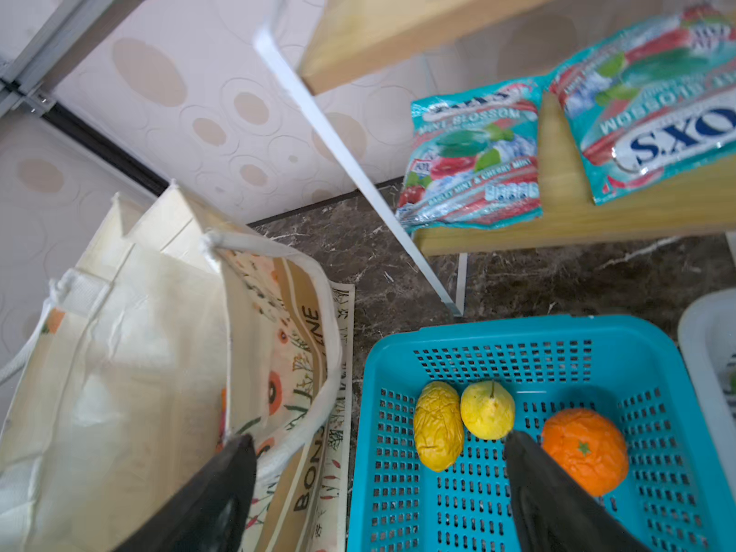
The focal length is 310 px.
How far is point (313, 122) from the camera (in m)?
0.187
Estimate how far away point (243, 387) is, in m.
0.187
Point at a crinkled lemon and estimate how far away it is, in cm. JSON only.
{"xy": [437, 426], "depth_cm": 32.4}
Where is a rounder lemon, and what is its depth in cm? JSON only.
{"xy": [488, 410], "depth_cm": 30.0}
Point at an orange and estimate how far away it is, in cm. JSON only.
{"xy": [584, 449], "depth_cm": 26.0}
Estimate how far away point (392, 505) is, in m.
0.307
